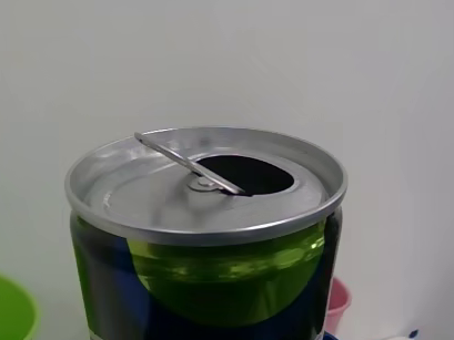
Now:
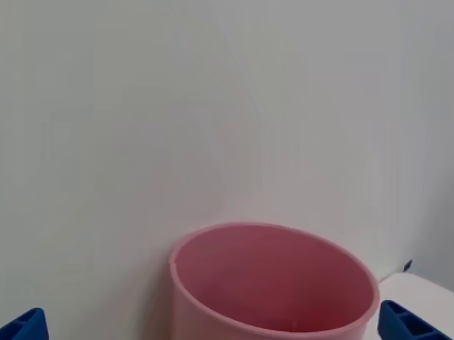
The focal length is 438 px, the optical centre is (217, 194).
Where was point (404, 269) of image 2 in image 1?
[410, 336]
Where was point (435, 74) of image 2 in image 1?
[437, 164]
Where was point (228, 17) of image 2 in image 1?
[267, 101]
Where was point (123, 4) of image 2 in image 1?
[201, 86]
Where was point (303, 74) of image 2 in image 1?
[319, 147]
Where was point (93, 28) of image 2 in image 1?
[181, 98]
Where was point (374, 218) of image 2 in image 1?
[377, 276]
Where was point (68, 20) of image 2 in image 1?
[167, 92]
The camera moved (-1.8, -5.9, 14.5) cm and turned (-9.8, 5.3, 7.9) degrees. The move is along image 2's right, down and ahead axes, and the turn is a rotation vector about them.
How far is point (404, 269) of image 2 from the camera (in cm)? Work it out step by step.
In image 1: (410, 336)
Lens distortion: small
Corrected for the turn = (410, 336) rotated by (9.8, -5.3, -7.9) degrees = (369, 231)
Disparity in y = 231 - 269 = -38 px
Pixels from centre = 231 - 194 = 37 px
Depth = (focal length · move down - pixels from centre · move ahead) / disparity = (438 · (-5.9) - 37 · 14.5) / (-38) = (-2584.2 - 536.5) / (-38) = -3120.7 / (-38) = 82.1 cm
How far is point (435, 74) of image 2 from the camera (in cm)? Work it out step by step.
In image 1: (437, 164)
Lens distortion: small
Corrected for the turn = (437, 164) rotated by (9.8, -5.3, -7.9) degrees = (383, 63)
Disparity in x = 383 - 435 = -52 px
Pixels from centre = 383 - 217 = 166 px
Depth = (focal length · move right - pixels from centre · move ahead) / disparity = (438 · (-1.8) - 166 · 14.5) / (-52) = (-788.4 - 2407) / (-52) = -3195.4 / (-52) = 61.5 cm
